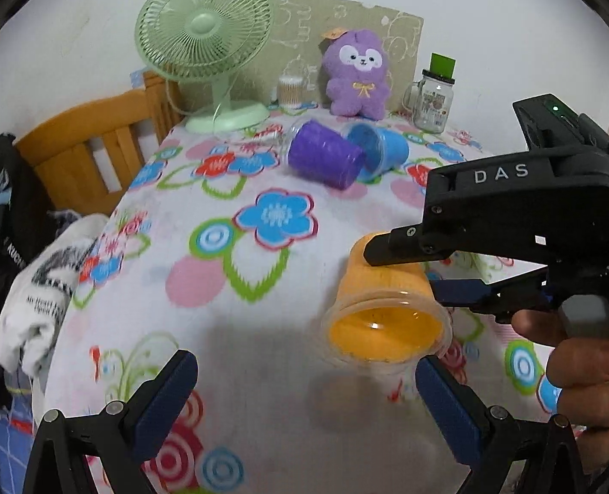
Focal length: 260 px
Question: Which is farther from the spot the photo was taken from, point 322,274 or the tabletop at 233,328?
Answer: point 322,274

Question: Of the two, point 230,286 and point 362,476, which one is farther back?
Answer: point 230,286

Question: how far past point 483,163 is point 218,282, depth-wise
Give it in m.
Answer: 0.133 m

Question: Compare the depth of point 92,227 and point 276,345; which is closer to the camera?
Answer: point 276,345

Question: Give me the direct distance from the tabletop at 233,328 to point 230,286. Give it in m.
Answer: 0.038 m

